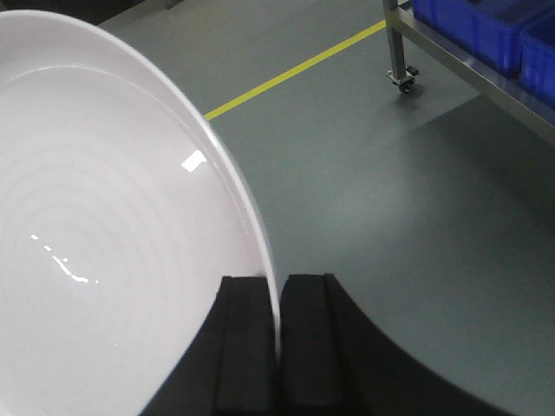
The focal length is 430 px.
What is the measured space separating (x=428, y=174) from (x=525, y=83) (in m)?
0.457

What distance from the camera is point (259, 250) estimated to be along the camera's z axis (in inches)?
4.73

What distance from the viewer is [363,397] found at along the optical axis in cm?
6.6

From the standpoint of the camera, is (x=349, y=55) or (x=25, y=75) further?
(x=349, y=55)

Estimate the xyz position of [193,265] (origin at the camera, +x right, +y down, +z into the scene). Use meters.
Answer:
(-0.029, 0.025, 0.152)

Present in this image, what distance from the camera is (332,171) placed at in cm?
164.4

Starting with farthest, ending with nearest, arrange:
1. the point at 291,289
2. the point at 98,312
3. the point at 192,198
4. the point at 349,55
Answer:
the point at 349,55
the point at 98,312
the point at 192,198
the point at 291,289

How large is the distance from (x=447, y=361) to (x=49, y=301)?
3.626 ft

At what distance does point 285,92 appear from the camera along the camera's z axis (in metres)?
2.036

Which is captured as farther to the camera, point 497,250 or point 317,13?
point 317,13

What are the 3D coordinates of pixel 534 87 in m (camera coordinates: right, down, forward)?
(0.649, -0.271, 1.083)

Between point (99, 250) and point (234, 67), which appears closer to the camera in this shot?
point (99, 250)

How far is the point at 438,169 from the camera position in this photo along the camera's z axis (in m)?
1.496

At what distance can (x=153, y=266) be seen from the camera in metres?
0.159

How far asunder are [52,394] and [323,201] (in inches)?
55.95

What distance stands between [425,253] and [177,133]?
1.293 metres

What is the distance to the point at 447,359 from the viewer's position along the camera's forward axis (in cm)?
107.0

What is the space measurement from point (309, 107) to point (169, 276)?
1823mm

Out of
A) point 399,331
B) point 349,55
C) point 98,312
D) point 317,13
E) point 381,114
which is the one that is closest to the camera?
point 98,312

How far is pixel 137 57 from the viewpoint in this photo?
0.399 ft

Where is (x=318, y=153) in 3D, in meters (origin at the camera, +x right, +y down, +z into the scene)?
(0.171, -0.165, 1.721)

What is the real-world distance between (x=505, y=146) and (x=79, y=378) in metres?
1.575

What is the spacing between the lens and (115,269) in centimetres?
16.3
